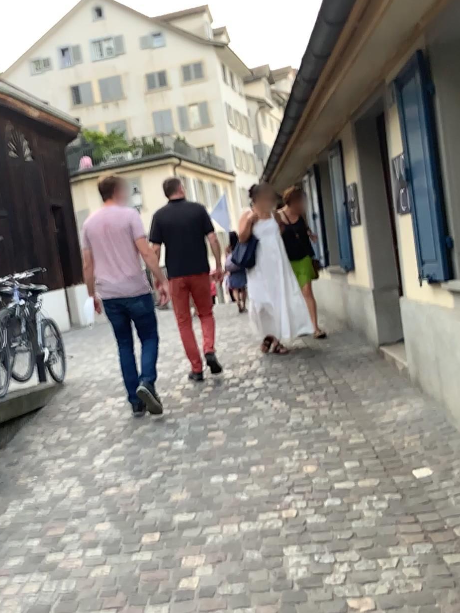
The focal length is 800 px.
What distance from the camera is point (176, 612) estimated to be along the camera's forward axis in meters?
3.01

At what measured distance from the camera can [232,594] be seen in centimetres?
310

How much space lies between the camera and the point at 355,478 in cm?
416

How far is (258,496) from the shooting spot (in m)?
4.08

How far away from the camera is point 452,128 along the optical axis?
4.30 metres

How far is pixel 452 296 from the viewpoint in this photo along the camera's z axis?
4.18 meters

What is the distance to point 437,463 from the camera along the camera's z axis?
4.17 meters

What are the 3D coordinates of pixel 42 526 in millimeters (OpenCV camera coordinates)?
(-965, 1136, 4058)

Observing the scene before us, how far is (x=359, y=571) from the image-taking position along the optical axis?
10.4ft

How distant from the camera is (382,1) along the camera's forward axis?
3887 mm

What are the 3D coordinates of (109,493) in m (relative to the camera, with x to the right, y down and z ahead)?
(-0.67, 1.04, 4.42)
